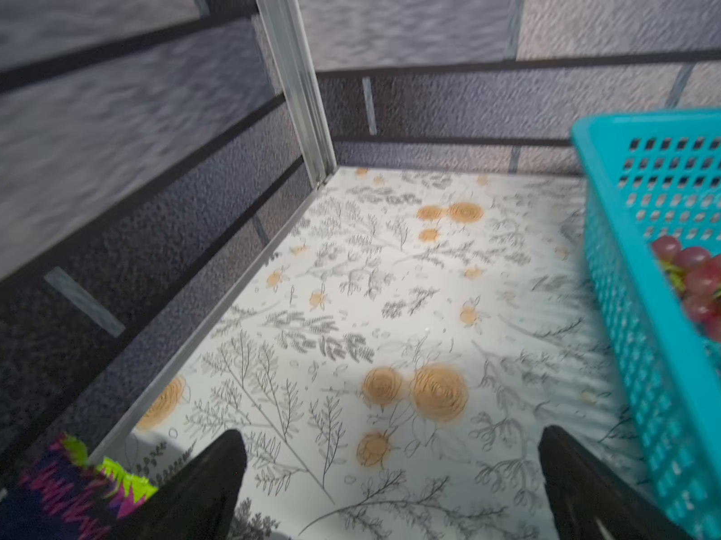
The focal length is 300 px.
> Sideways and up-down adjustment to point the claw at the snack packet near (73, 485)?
Left 6.8 inches, down 3.4 inches.
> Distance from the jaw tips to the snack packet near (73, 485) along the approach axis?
Roughly 1.4 inches.
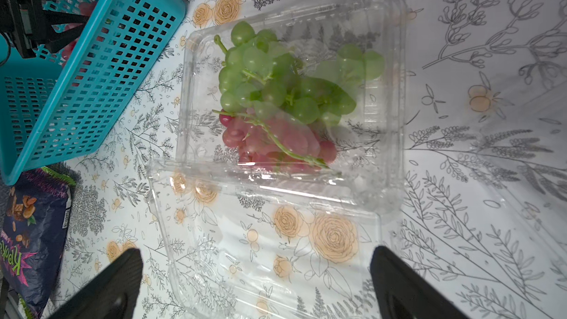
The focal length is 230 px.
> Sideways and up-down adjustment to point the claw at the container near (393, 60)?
Right 4.3 inches, up 1.9 inches.
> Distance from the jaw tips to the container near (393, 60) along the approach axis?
Roughly 5.0 inches.
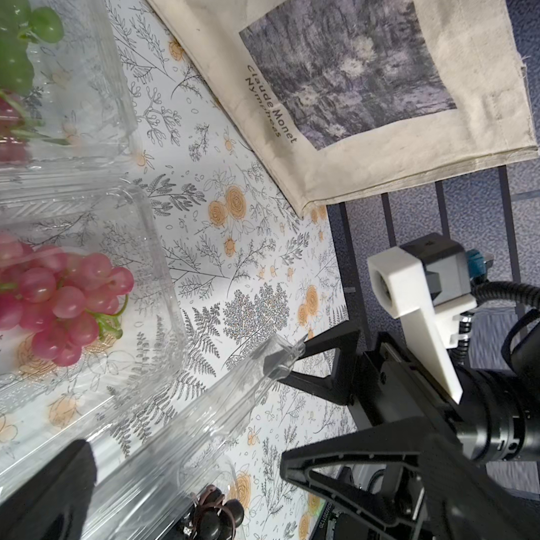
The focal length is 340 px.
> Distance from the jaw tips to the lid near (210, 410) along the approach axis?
Roughly 6.6 inches.
